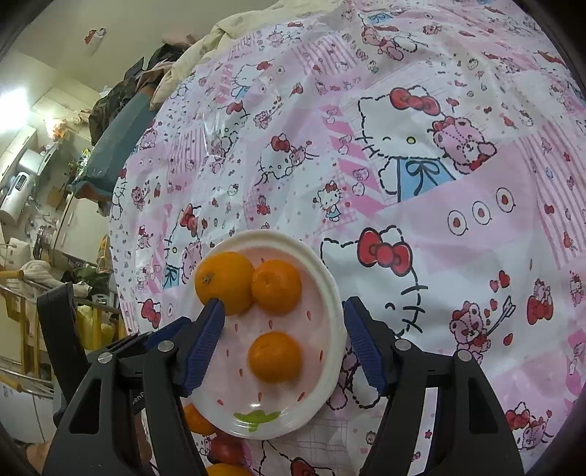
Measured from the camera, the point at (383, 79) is 19.0 cm away.
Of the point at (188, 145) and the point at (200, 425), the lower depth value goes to the point at (200, 425).
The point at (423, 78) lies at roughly 15.6 cm from the camera.
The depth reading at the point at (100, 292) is 164.8 cm.
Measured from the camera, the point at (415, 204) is 14.6 cm away.
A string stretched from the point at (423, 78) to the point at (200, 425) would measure 43.0 cm.
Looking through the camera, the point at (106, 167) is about 38.0 cm away.
